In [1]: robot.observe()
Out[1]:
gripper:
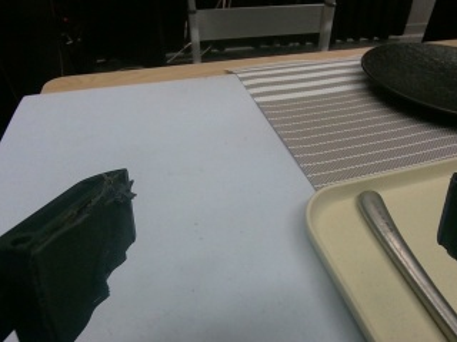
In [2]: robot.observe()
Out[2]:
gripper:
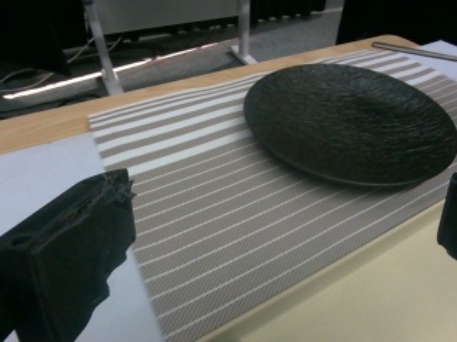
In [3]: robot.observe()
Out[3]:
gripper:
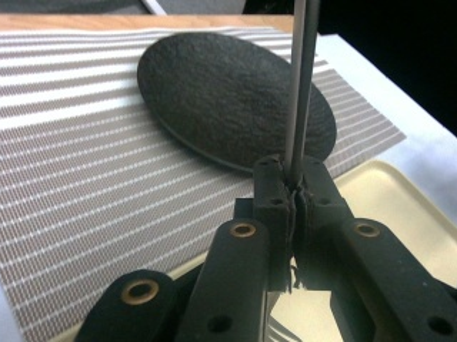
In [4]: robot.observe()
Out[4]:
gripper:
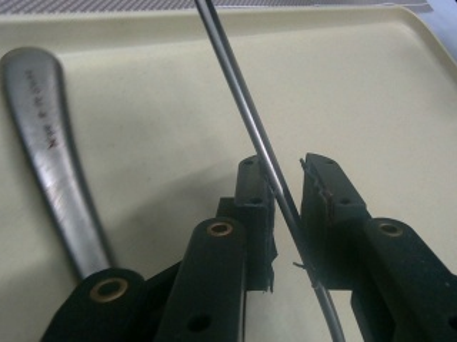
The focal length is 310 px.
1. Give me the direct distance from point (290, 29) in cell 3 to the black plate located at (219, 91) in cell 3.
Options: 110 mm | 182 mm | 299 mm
299 mm
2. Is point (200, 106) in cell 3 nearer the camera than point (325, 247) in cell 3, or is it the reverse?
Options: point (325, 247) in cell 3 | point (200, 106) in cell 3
point (325, 247) in cell 3
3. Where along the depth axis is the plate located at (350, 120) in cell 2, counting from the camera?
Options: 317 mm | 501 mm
317 mm
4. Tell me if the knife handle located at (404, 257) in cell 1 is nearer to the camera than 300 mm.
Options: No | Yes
Yes
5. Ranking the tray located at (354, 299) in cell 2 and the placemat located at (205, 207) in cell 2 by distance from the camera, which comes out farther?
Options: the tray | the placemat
the placemat
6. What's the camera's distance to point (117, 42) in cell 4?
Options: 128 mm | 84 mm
128 mm
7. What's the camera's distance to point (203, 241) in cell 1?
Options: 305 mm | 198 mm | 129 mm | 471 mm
198 mm
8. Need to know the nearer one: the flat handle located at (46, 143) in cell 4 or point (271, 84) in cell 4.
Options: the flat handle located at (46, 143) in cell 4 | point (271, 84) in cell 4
the flat handle located at (46, 143) in cell 4
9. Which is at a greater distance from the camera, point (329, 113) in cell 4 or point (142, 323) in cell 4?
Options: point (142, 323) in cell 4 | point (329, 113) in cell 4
point (329, 113) in cell 4
